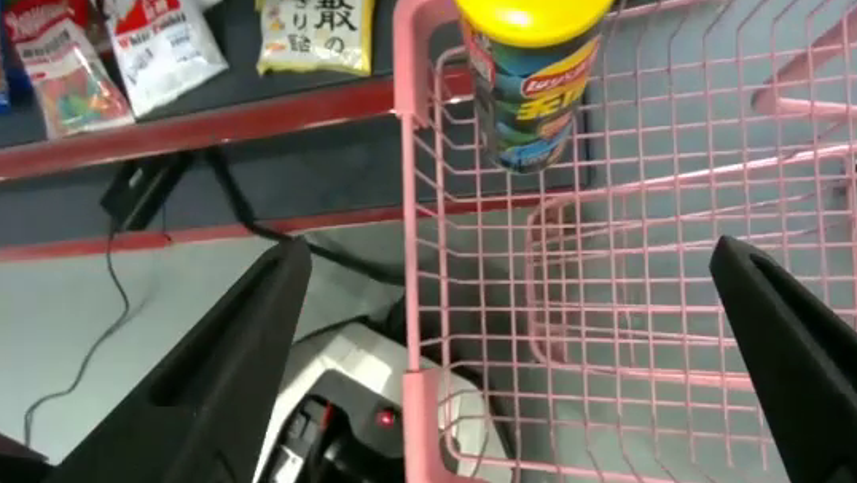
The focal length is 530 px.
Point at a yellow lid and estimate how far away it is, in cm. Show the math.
Pixel: (531, 16)
Edges: (464, 16), (602, 16)
Apparent span = 602 - 464 = 138 px
Actual span ≈ 5.3 cm
Distance from the camera = focal length * actual span / apparent span = 530 * 5.3 / 138 = 20.4 cm
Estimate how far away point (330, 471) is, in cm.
88.0
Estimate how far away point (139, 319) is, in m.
1.277
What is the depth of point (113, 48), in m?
0.598
